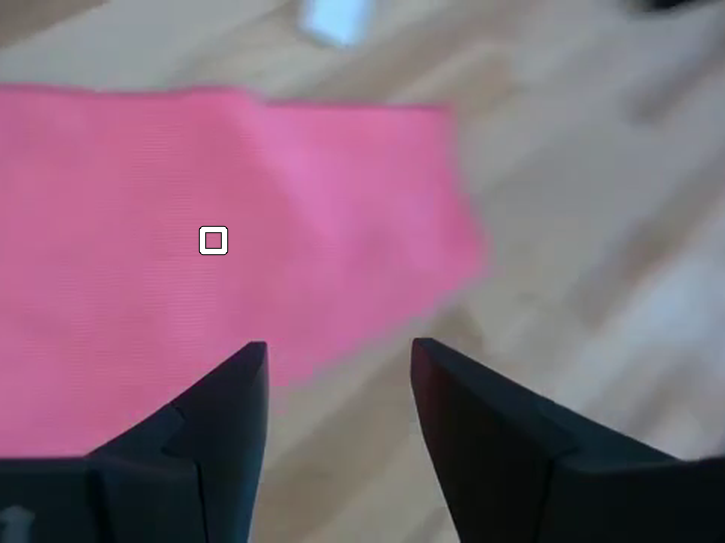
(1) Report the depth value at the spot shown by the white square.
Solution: roughly 0.274 m
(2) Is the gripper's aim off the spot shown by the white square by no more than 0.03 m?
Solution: no
